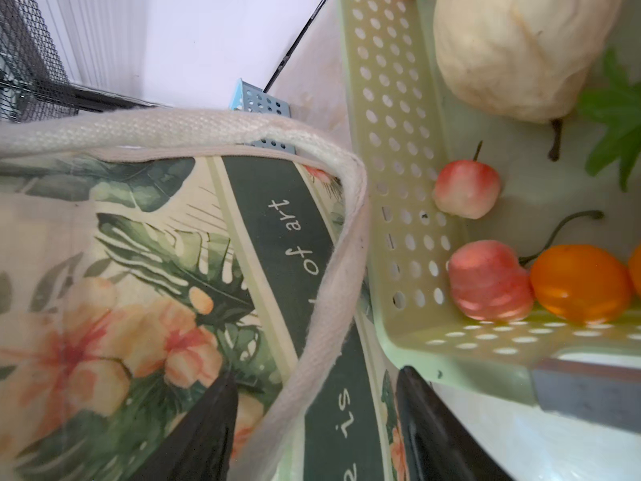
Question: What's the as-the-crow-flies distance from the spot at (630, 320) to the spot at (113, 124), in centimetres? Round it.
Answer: 22 centimeters

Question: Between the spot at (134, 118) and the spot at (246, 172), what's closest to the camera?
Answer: the spot at (134, 118)

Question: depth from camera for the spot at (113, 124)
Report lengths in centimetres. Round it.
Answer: 11 centimeters

